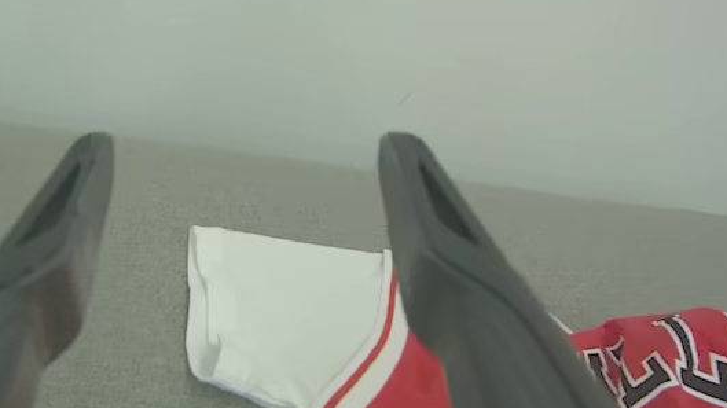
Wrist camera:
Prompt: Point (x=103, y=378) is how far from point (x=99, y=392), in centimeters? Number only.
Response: 0.6

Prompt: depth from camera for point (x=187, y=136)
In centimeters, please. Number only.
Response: 60.4

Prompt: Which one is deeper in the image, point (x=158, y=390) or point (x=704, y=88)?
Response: point (x=704, y=88)

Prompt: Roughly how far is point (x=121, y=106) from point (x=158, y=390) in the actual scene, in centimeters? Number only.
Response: 35.1

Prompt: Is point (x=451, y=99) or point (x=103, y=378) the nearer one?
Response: point (x=103, y=378)

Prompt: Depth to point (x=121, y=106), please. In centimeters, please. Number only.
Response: 56.4

